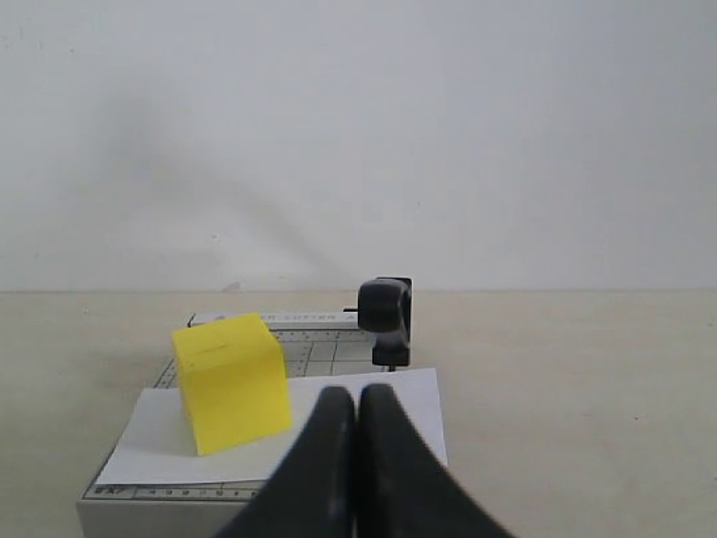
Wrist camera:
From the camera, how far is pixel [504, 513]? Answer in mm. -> 405 mm
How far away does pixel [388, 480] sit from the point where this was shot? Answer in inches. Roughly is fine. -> 3 in
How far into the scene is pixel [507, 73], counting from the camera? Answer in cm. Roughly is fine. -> 60 cm
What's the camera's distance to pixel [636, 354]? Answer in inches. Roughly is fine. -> 22 in
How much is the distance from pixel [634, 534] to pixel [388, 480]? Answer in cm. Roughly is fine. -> 36 cm
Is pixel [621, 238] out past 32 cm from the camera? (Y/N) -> Y
